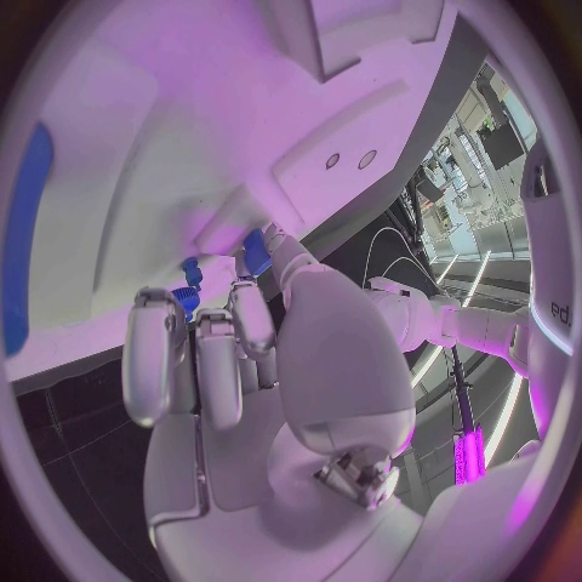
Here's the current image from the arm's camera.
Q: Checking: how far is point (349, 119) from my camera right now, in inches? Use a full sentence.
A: From where the picture was taken, point (349, 119) is about 3.0 inches away.
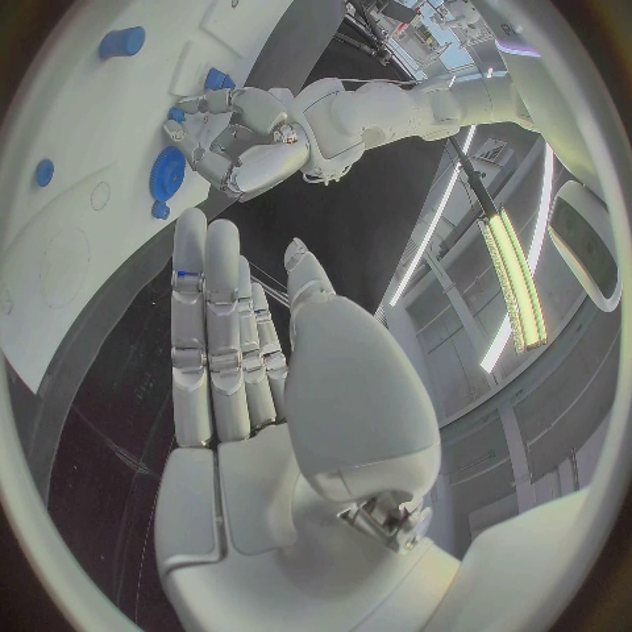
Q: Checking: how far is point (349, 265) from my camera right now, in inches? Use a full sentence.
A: From where the picture was taken, point (349, 265) is about 50.8 inches away.
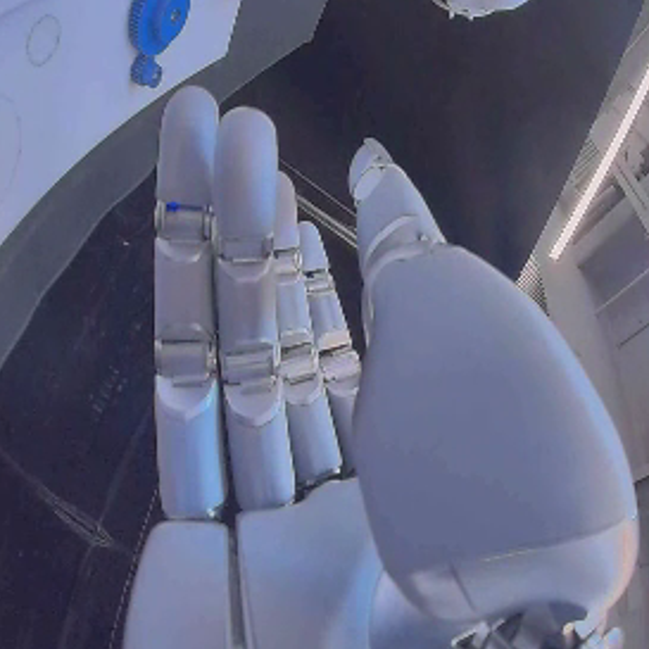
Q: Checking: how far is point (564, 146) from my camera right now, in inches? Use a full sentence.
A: From where the picture was taken, point (564, 146) is about 39.7 inches away.
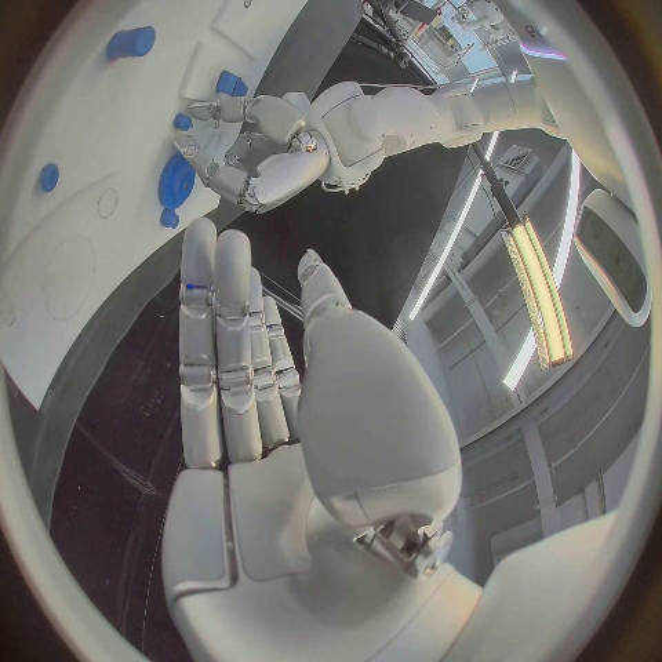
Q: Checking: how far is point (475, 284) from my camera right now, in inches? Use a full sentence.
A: From where the picture was taken, point (475, 284) is about 92.6 inches away.
